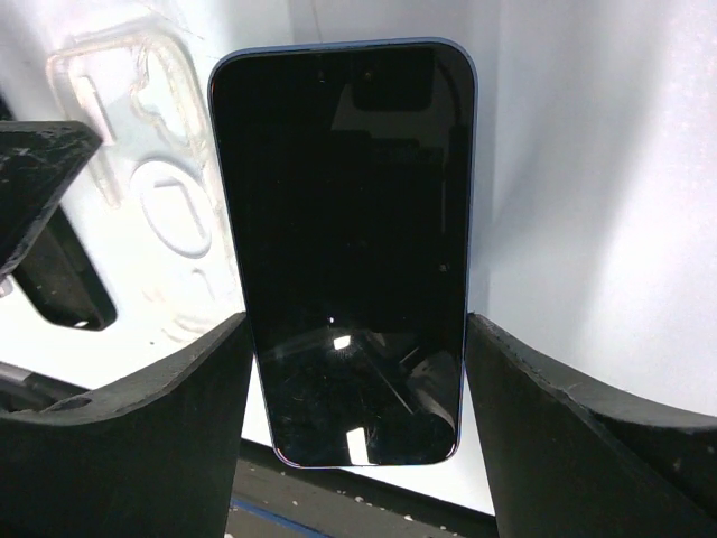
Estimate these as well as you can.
Side to side, the width of the phone at column 344, row 139 is about 0.07 m.
The phone at column 344, row 139 is at a depth of 0.12 m.
